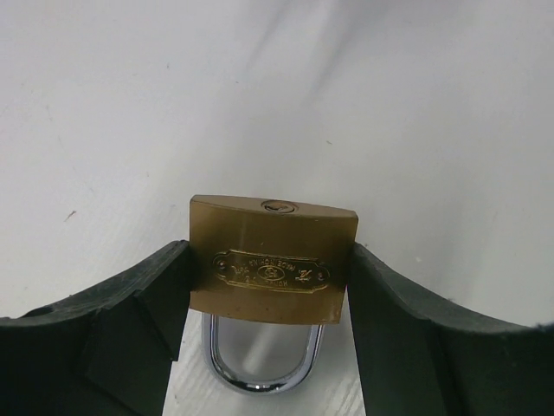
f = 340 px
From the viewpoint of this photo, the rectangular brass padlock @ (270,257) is 0.134 metres away.
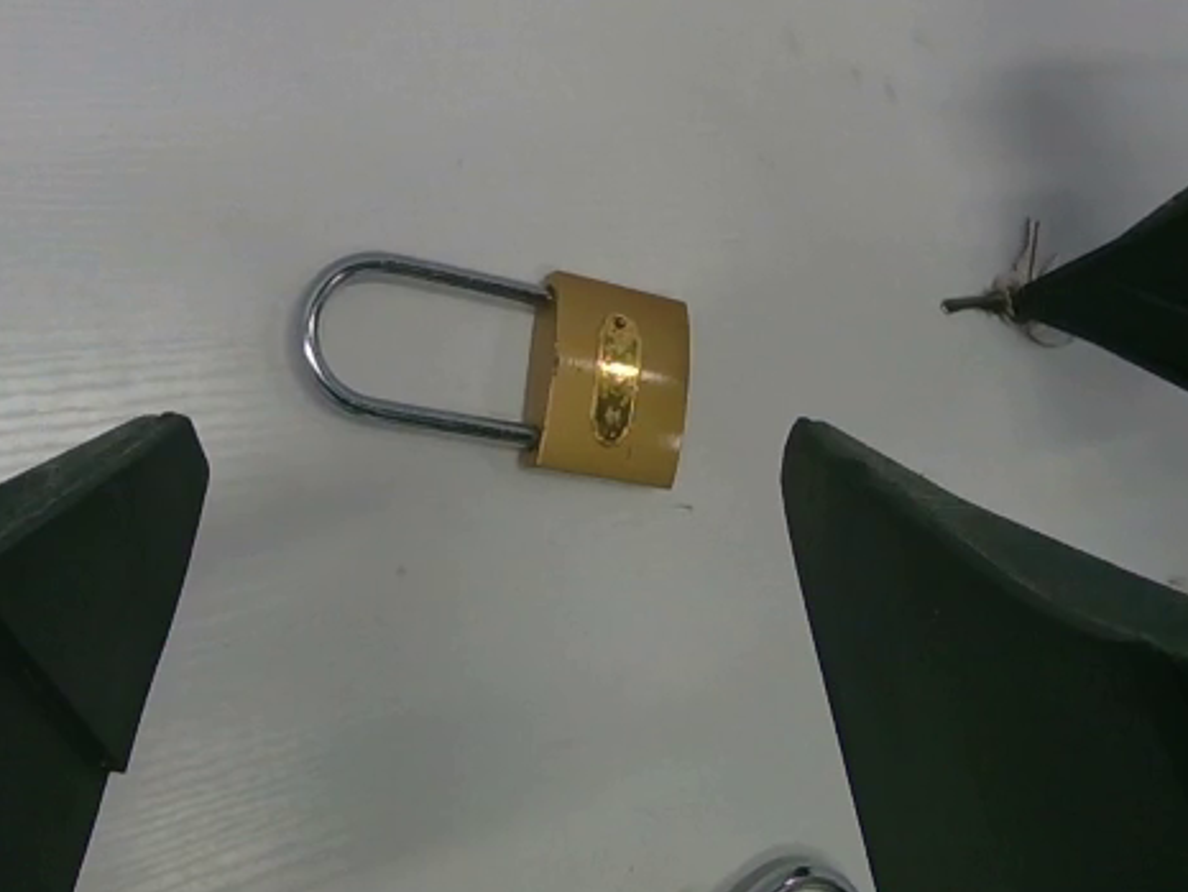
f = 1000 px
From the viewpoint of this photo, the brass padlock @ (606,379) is 0.281 metres away.
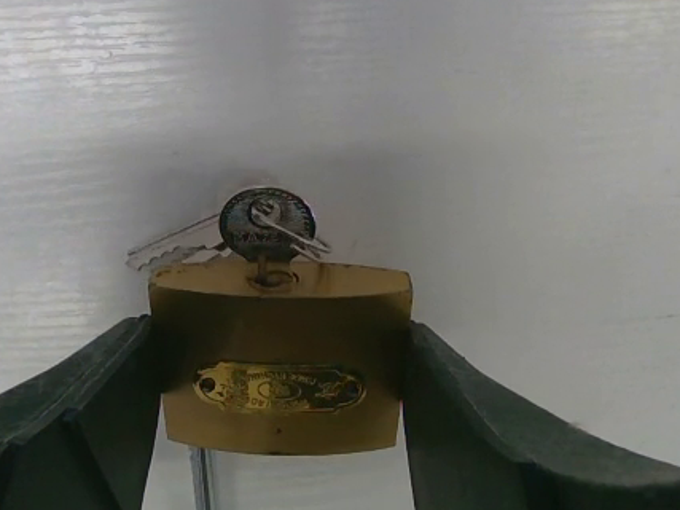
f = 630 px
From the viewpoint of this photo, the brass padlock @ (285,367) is 0.134 metres away.
